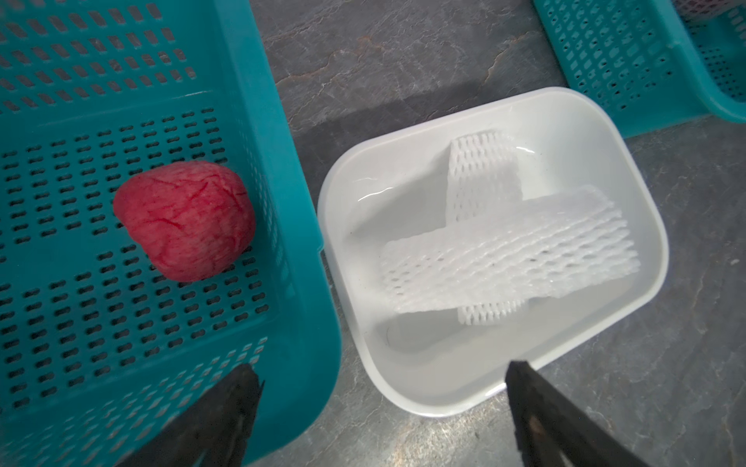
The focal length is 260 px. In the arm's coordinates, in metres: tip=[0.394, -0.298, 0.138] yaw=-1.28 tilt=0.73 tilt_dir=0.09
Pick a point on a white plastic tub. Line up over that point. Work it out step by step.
White plastic tub: at (413, 343)
Going straight down, the gripper lands at: (359, 351)
Gap right in the image ≈ 0.051 m
Gap up in the image ≈ -0.006 m (as if seen from straight overhead; perspective puts the point's pixel above the landing spot)
Image right, in the arm's axes = (cos(yaw), sin(yaw)) = (cos(-1.28), sin(-1.28)) = (0.287, -0.958)
Image up, in the arm's axes = (-sin(yaw), cos(yaw)) = (0.958, 0.287)
Move = gap right * image right + gap up * image up = 0.051 * (0.287, -0.958) + (-0.006) * (0.958, 0.287) = (0.009, -0.051) m
Target = tip + move = (0.394, -0.298) + (0.009, -0.051) = (0.403, -0.349) m
Length of the move = sqrt(0.009^2 + (-0.051)^2) = 0.052 m
Already lined up (within 0.02 m)? 0.052 >= 0.02, so no
